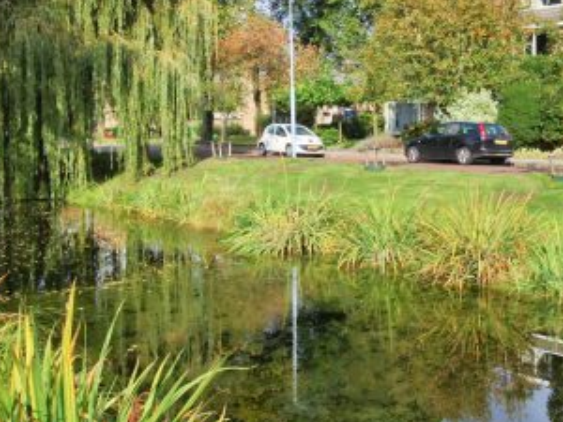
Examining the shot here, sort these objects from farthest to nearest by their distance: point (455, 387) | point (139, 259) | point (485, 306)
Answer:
point (139, 259), point (485, 306), point (455, 387)

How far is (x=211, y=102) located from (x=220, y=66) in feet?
23.3

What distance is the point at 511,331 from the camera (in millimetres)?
10017

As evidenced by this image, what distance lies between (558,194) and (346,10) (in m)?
34.5

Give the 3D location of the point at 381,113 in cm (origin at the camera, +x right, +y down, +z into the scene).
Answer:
(530, -513, 4675)

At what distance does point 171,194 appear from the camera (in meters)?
20.9

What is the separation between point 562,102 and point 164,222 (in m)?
9.28

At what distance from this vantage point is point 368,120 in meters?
46.7

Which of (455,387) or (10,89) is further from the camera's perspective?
(10,89)

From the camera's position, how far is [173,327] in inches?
430

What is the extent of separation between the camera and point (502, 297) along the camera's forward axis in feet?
37.7

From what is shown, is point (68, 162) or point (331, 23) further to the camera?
point (331, 23)

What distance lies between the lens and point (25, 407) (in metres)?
4.15

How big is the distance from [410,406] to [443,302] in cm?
381

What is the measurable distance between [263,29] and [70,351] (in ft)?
133

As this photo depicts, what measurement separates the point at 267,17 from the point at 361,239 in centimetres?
3486

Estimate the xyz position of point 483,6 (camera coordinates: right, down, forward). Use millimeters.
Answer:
(8111, -8227, 34994)

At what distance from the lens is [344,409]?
784cm

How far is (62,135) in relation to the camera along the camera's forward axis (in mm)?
22444

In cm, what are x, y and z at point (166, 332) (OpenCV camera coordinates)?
(-128, 136, 1064)

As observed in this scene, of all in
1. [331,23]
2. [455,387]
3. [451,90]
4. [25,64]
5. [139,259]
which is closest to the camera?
[455,387]

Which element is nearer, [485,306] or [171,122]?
[485,306]

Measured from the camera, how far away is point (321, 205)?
15945mm
